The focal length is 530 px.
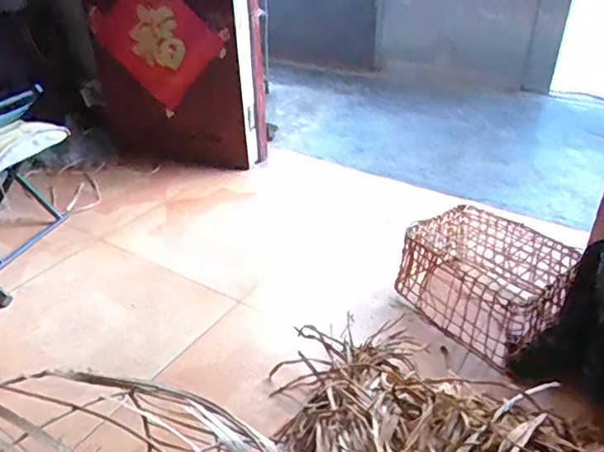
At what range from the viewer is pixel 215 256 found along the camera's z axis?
166.7 cm

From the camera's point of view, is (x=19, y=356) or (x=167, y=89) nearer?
(x=19, y=356)

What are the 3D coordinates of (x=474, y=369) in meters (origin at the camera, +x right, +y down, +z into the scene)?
(0.419, 0.350, 1.276)

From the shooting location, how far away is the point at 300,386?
121.6 centimetres

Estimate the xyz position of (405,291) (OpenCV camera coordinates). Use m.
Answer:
(0.280, 0.178, 1.427)

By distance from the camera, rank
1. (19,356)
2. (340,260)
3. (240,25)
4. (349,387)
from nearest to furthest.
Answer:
1. (349,387)
2. (19,356)
3. (340,260)
4. (240,25)

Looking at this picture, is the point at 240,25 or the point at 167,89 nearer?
the point at 240,25

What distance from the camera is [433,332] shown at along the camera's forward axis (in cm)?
136.8

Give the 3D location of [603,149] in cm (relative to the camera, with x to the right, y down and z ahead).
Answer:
(121.9, -30.9, 212.3)

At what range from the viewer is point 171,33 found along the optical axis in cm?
185.4

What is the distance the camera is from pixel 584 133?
232.8 centimetres

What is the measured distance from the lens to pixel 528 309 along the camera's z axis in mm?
1145

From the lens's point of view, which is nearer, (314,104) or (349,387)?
(349,387)

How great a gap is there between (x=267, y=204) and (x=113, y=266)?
22.33 inches

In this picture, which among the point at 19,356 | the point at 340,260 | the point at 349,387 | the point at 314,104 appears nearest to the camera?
the point at 349,387

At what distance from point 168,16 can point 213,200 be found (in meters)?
0.658

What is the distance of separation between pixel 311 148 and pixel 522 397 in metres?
1.537

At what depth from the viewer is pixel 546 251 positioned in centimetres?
128.5

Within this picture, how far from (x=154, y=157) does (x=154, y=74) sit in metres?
0.426

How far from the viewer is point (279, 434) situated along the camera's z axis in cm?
110.4

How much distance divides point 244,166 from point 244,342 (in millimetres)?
959

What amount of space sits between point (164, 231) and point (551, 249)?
3.788 ft

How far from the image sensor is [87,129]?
2.239 meters
